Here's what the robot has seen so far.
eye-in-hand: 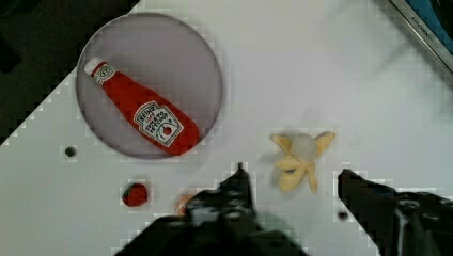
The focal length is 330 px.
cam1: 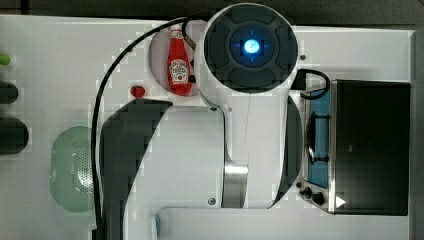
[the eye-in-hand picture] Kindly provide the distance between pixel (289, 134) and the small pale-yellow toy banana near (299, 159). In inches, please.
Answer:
1.8 inches
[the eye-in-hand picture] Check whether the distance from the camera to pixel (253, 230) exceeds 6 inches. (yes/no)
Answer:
No
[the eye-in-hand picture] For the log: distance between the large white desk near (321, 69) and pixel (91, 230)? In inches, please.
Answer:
19.2 inches
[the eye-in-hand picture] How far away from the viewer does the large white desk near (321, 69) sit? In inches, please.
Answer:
23.3 inches
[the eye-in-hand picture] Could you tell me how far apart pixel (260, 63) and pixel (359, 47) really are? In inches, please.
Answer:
7.1 inches
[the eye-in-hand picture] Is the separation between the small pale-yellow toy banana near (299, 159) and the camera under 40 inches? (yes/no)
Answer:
Yes
